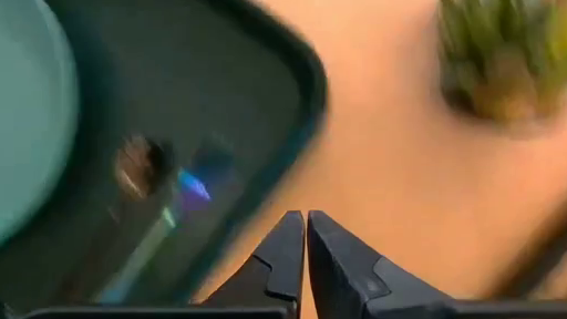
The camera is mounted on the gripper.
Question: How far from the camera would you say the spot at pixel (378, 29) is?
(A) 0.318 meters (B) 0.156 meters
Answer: A

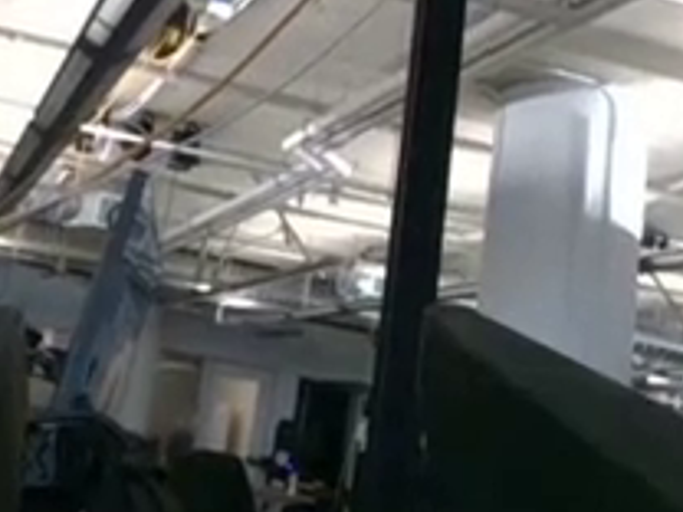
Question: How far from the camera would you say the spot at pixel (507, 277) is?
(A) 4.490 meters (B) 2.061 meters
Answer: A

